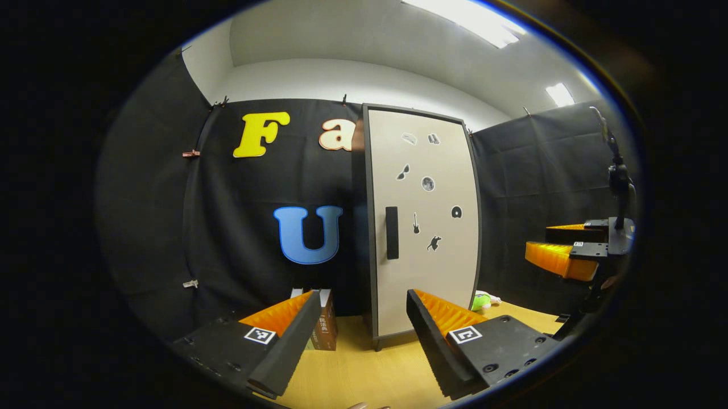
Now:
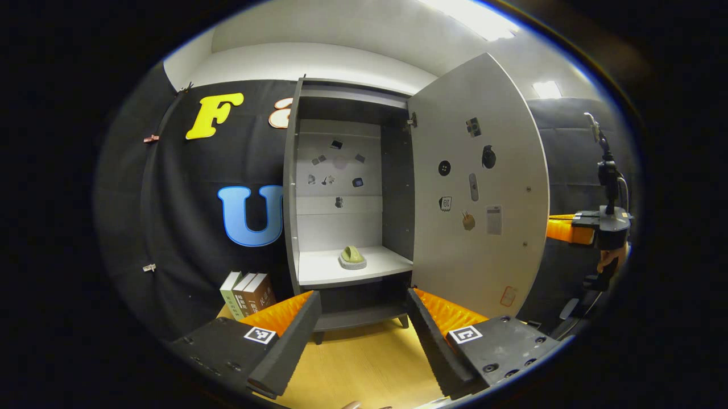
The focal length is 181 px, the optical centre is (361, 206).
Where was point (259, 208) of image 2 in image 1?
[316, 227]
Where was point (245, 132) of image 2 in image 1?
[297, 153]
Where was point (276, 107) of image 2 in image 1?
[324, 128]
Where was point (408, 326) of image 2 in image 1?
hidden
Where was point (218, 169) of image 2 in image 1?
[272, 189]
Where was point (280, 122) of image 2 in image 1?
[330, 144]
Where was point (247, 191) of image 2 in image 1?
[303, 211]
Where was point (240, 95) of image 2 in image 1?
[285, 114]
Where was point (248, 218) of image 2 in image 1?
[305, 238]
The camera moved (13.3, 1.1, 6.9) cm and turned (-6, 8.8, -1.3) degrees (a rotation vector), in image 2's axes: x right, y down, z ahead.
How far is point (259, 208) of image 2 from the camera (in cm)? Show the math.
Same point in image 1: (316, 227)
Lens distortion: too large to triangulate
Depth by eye ≈ 77.1 cm
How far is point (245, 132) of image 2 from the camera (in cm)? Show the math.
Same point in image 1: (297, 153)
Lens distortion: too large to triangulate
Depth by eye ≈ 72.7 cm
